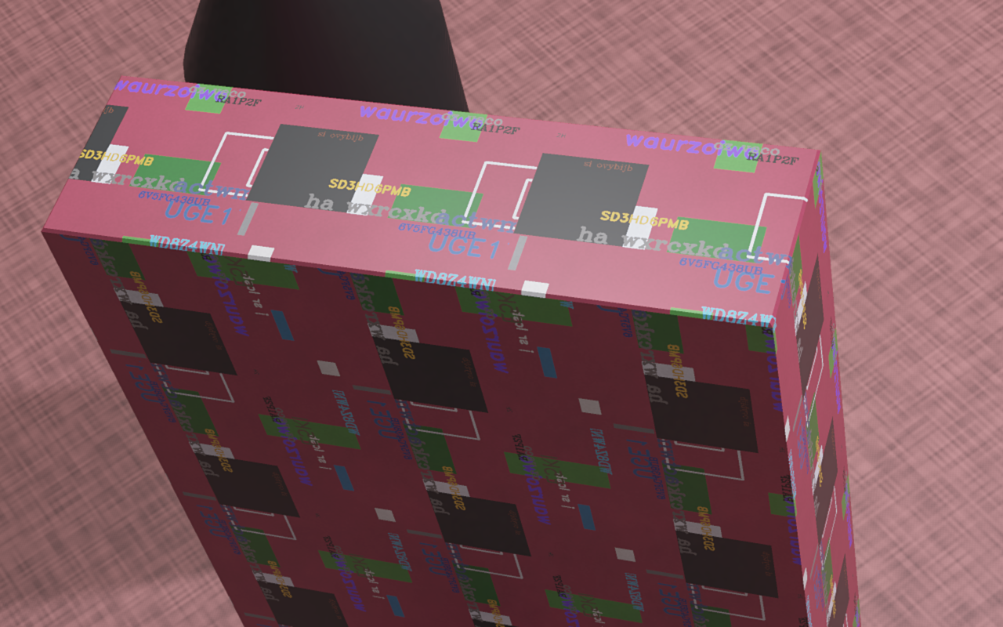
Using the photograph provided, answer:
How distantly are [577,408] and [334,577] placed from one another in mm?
154

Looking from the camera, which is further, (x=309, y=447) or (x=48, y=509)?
(x=48, y=509)

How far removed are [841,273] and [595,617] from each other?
296 millimetres

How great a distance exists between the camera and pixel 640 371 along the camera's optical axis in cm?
57.2

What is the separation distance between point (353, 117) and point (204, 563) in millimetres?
343

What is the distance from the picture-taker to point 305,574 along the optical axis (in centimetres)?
72.1

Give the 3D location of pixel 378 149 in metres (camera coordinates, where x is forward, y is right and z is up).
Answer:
(0.597, -0.033, 0.044)

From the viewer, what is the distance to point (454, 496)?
0.652 m

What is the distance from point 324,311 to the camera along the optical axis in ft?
1.942

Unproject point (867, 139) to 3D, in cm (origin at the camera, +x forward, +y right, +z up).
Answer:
(98.0, 16.0, 7.6)

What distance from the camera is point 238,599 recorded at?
2.462 ft

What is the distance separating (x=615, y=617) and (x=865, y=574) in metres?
0.195

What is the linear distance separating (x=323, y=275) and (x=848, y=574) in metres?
0.229

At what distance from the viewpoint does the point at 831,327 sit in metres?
0.624

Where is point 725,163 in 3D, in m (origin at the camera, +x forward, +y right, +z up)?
(0.574, 0.057, 0.038)

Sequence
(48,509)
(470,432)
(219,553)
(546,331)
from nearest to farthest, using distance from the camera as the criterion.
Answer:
1. (546,331)
2. (470,432)
3. (219,553)
4. (48,509)

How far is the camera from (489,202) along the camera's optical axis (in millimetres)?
579

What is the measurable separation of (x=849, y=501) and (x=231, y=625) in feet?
0.949

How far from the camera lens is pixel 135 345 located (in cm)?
63.5

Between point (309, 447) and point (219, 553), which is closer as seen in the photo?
point (309, 447)

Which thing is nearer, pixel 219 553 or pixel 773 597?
pixel 773 597

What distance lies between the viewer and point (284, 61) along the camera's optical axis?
2.303 feet

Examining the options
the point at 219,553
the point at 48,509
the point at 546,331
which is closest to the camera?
the point at 546,331
